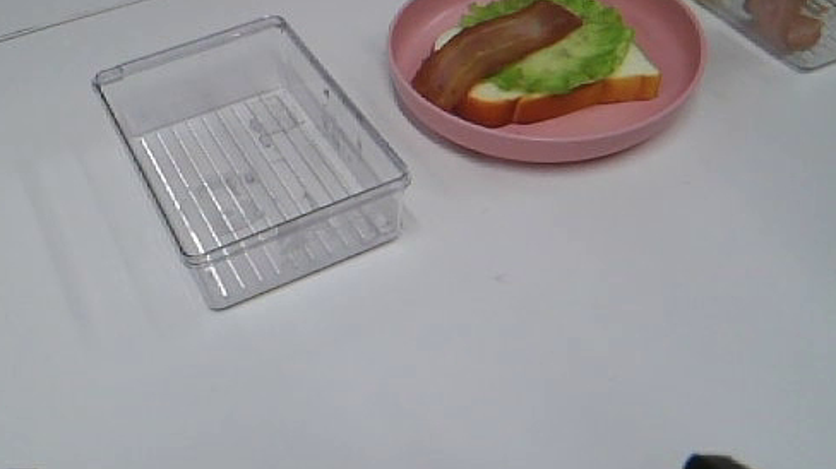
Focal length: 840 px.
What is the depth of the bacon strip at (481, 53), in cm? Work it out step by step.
True span ≈ 11.5 cm
Edges: (420, 92), (557, 5)
Apparent span = √((557 - 420)² + (92 - 5)²) = 162 px
Depth = focal length · true span / apparent span = 840 · 11.5 / 162 = 59.6 cm
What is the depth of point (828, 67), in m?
0.581
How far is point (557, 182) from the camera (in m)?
0.523
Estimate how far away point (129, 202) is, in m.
0.532
